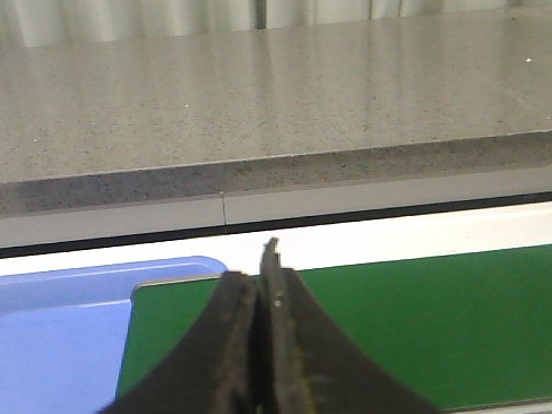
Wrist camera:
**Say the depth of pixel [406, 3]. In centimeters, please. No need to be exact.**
Roughly 122 centimeters from the viewpoint.

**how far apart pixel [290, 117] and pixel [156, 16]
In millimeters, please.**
Best guess: 625 millimeters.

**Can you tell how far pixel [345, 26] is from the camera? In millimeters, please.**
Maybe 1163 millimeters.

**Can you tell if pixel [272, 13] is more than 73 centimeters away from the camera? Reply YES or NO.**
YES.

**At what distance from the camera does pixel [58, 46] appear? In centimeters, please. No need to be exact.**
Pixel [58, 46] sits about 115 centimeters away.

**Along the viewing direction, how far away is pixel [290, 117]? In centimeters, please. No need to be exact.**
Estimated at 71 centimeters.

